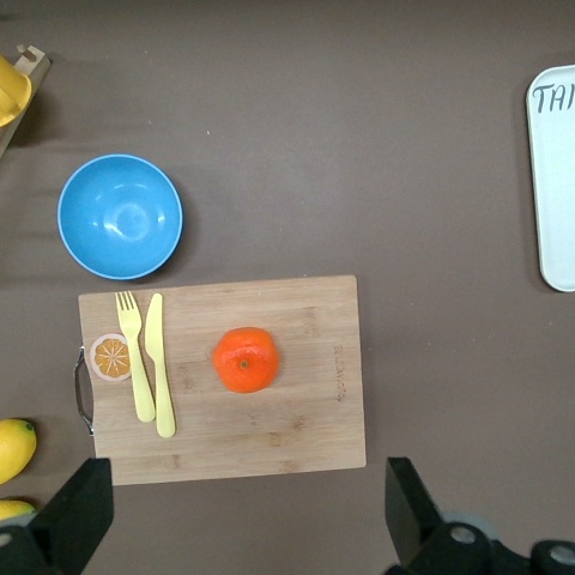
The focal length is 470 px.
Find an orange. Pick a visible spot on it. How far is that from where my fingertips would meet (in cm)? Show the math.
Where the fingertips would meet: pixel (250, 468), depth ≈ 16.4 cm
Orange: pixel (244, 358), depth ≈ 49.3 cm
Forward = object depth − fingertip depth = 49.3 − 16.4 = 32.9 cm
Right of the fingertips ≈ -2.6 cm
Down from the fingertips ≈ 0.8 cm
Distance = √(forward² + right² + down²) = √(32.9² + (-2.6)² + 0.8²) = 33.0 cm
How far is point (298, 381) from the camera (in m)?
0.558
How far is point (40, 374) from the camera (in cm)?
56.4
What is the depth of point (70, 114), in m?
0.540
